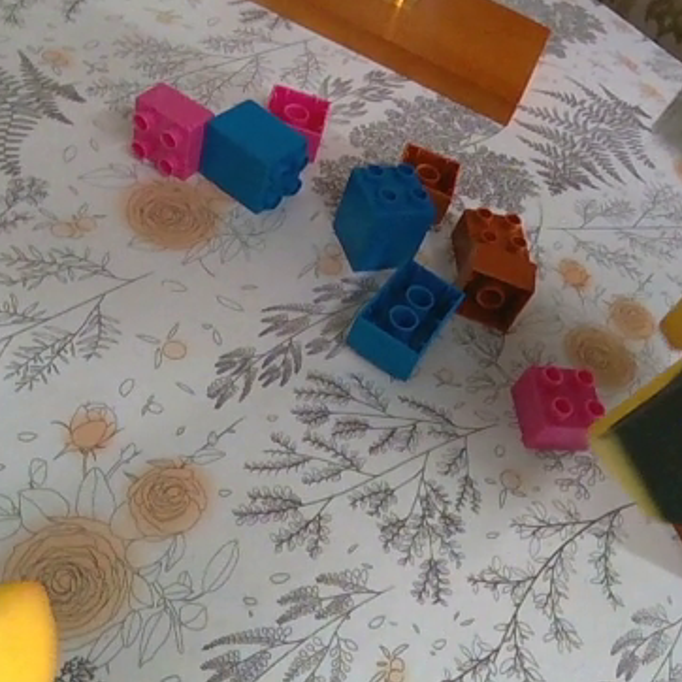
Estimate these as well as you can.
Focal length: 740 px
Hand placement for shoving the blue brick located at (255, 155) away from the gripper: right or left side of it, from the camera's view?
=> right
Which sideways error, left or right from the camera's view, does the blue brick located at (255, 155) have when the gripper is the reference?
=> left
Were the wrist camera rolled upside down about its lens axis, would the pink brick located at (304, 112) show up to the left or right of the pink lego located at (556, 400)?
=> right
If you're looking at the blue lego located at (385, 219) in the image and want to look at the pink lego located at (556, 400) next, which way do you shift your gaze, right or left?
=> right
